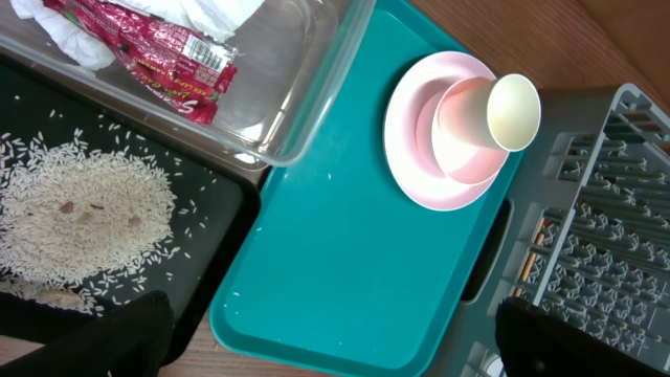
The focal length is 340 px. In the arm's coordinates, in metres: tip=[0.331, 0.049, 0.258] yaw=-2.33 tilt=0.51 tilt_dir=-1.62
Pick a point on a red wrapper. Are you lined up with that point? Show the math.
Red wrapper: pixel (180, 64)
Where the gripper would land: (231, 190)
Gap right in the image ≈ -0.040 m
Gap up in the image ≈ 0.109 m
Image right, in the arm's axes = (cos(yaw), sin(yaw)) = (cos(-2.33), sin(-2.33)) = (-0.688, -0.725)
Image up, in the arm's axes = (-sin(yaw), cos(yaw)) = (0.725, -0.688)
Move = gap right × image right + gap up × image up = -0.040 × (-0.688, -0.725) + 0.109 × (0.725, -0.688) = (0.107, -0.046) m
Goal = tip + move = (0.331, 0.049) + (0.107, -0.046) = (0.438, 0.003) m
Length of the move = √(0.107² + (-0.046)²) = 0.116 m
Lined up (within 0.02 m)? 0.116 ≥ 0.02, so no
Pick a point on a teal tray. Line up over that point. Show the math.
Teal tray: pixel (338, 294)
Where the gripper would land: (231, 190)
Gap right in the image ≈ 0.118 m
Gap up in the image ≈ -0.130 m
Image right, in the arm's axes = (cos(yaw), sin(yaw)) = (cos(-2.33), sin(-2.33)) = (-0.688, -0.725)
Image up, in the arm's axes = (-sin(yaw), cos(yaw)) = (0.725, -0.688)
Move = gap right × image right + gap up × image up = 0.118 × (-0.688, -0.725) + (-0.130) × (0.725, -0.688) = (-0.175, 0.004) m
Goal = tip + move = (0.331, 0.049) + (-0.175, 0.004) = (0.156, 0.053) m
Length of the move = √((-0.175)² + 0.004²) = 0.175 m
Lined up before the move (within 0.02 m)? 0.175 ≥ 0.02, so no
